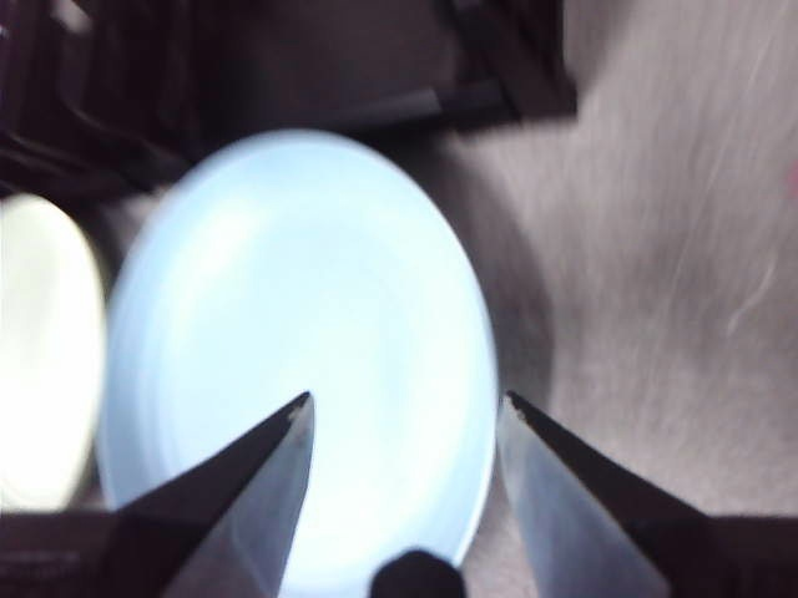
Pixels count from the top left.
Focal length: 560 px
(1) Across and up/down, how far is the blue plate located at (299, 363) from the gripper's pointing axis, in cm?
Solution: 4.8 cm left, then 4.4 cm down
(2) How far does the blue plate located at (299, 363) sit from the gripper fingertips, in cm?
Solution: approx. 12.3 cm
